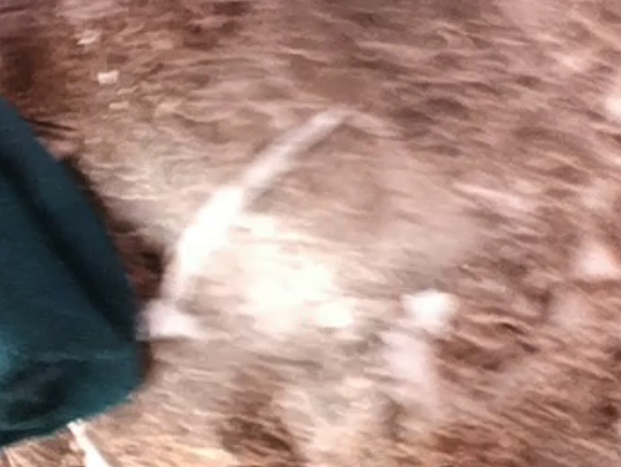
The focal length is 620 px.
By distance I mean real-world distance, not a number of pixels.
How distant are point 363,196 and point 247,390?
3.8cm

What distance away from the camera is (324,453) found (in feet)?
0.32

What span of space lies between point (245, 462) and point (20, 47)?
9.3 centimetres

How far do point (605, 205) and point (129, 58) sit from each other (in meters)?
0.08

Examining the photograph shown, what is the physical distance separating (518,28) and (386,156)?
0.03 meters

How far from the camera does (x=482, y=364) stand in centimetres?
8.5

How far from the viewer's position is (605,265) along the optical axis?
0.08 m

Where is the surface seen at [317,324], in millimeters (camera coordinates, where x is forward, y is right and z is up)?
(95, 1, -14)

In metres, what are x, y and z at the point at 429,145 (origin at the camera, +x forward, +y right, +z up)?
(0.085, 0.017, 0.012)

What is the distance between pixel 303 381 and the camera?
0.318 ft

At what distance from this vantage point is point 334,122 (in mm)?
91

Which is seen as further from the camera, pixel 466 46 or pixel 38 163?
pixel 38 163

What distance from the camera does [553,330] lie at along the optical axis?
81 millimetres

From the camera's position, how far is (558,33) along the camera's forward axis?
0.08m

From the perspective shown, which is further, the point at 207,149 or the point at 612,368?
the point at 207,149

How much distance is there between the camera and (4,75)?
117mm

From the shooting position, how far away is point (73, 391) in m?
0.10

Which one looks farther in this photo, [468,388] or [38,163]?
[38,163]

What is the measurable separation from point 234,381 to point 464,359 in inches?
1.54

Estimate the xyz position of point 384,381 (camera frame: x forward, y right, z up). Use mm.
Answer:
(92, 11, -22)
